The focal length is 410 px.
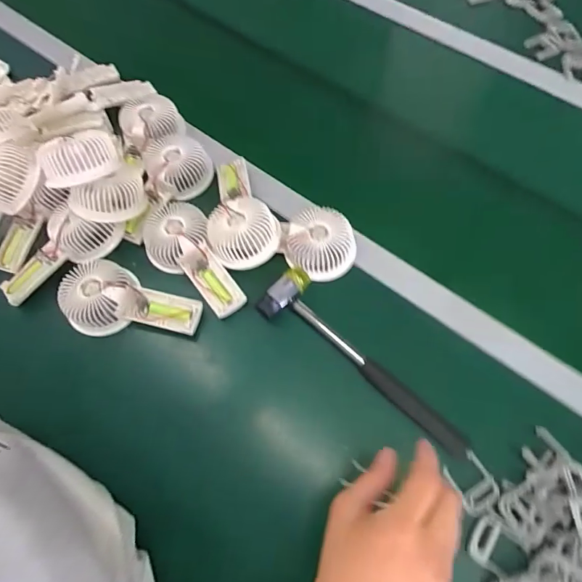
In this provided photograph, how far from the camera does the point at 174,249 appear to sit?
49.4 cm

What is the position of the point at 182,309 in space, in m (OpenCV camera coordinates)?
(-0.127, 0.022, 0.474)

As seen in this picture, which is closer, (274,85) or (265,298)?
(265,298)

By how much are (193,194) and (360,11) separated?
1.733ft

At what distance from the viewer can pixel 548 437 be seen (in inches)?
16.53

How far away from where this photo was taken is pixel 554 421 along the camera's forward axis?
42.8 centimetres

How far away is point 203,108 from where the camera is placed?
39.09 inches

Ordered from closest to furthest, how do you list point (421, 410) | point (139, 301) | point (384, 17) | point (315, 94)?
point (421, 410)
point (139, 301)
point (384, 17)
point (315, 94)

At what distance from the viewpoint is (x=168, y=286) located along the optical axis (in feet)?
1.65

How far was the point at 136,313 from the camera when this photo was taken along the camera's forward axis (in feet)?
1.55

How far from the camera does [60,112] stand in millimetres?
570

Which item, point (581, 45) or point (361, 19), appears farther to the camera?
point (361, 19)

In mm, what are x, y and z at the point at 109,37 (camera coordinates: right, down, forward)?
(-450, -628, 1007)

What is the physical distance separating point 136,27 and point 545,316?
3.453 feet

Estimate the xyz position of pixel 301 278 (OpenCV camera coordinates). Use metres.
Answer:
(0.013, -0.015, 0.491)

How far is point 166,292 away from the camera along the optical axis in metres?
0.49

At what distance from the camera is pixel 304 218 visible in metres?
0.50

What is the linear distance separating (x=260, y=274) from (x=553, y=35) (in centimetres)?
66.9

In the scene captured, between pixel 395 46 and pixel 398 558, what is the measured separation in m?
0.83

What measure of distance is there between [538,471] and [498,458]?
0.147 feet

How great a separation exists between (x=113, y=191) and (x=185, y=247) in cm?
11.0

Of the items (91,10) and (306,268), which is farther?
(91,10)

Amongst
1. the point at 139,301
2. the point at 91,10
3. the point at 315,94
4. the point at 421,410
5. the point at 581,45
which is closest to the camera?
the point at 421,410
